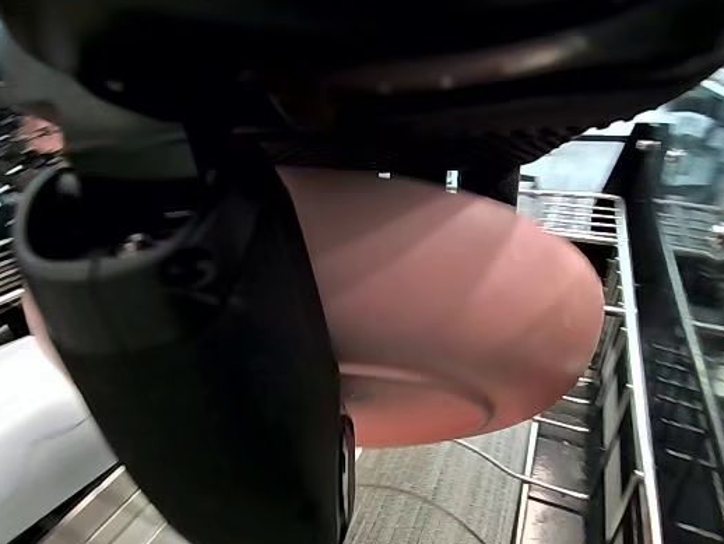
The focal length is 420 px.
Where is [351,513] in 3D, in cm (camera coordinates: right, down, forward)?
(-0.2, 5.3, 9.0)

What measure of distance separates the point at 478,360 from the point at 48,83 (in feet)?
0.263

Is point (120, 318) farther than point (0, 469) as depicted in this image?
No

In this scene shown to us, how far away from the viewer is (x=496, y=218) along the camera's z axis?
85 mm

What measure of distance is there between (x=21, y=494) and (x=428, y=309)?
9.31 inches

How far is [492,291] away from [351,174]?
0.037 m

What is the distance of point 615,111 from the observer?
0.057 m

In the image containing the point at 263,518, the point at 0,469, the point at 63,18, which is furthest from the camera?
the point at 0,469

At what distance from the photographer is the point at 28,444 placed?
207mm

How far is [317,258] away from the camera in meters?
0.072

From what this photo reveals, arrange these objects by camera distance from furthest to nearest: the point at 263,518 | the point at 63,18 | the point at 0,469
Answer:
1. the point at 0,469
2. the point at 263,518
3. the point at 63,18

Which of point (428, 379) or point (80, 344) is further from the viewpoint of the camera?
point (428, 379)

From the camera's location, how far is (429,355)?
0.084 metres

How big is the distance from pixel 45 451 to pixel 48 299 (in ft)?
0.733

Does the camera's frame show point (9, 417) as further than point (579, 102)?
Yes

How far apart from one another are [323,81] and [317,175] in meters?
0.031

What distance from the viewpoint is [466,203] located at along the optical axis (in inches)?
3.30

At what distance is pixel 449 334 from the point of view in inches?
3.29

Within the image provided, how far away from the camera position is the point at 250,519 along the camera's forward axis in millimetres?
66

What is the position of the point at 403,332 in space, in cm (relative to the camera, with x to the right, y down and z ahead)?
(0.8, 1.2, 8.2)

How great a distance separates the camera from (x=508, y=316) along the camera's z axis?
0.085 m

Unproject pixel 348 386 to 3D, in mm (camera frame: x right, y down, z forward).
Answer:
(-3, 24, 87)
